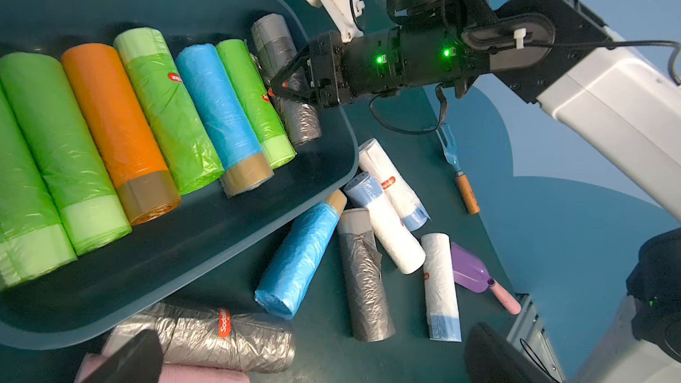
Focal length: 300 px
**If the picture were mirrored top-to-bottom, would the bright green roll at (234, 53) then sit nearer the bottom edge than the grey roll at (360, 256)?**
yes

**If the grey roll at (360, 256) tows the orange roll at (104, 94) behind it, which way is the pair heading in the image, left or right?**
right

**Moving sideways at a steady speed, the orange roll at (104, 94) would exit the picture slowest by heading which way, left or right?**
right

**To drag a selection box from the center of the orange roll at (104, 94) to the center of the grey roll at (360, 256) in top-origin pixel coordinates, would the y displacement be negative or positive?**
positive

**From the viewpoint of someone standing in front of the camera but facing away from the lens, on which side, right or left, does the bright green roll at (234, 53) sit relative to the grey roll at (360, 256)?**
left

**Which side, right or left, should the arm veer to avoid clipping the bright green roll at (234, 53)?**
right

